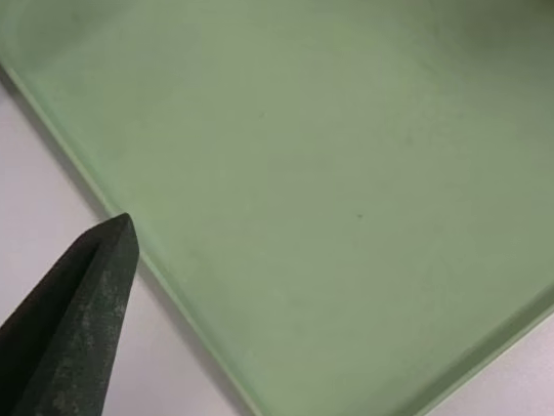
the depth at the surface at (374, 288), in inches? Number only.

11.6

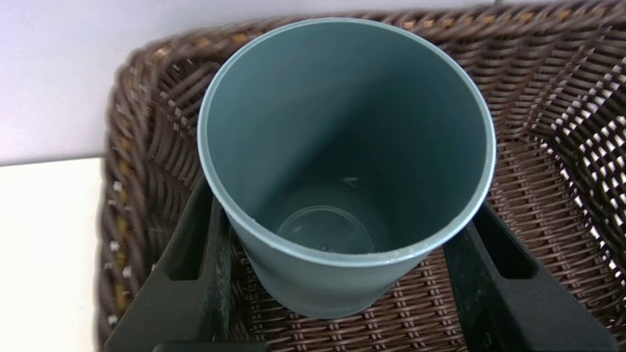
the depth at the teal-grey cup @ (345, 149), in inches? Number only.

5.9

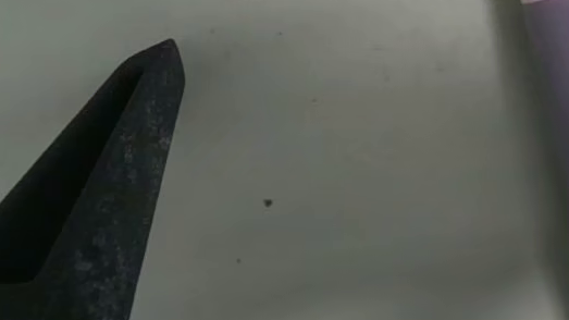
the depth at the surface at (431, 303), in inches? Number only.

5.5

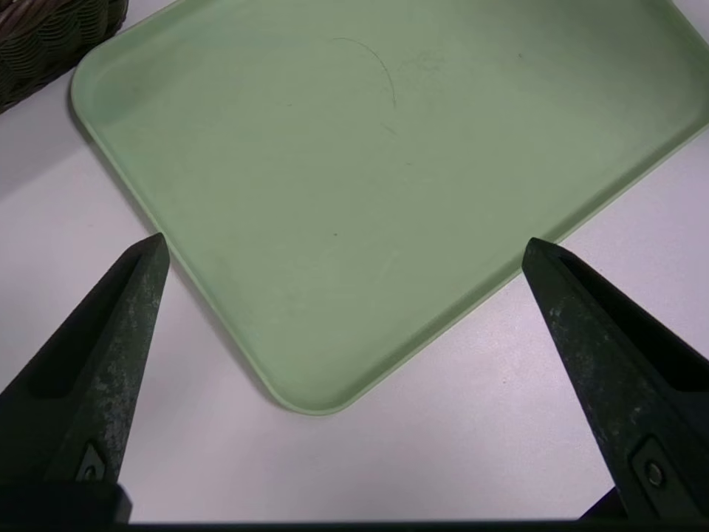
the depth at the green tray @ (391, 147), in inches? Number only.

12.5

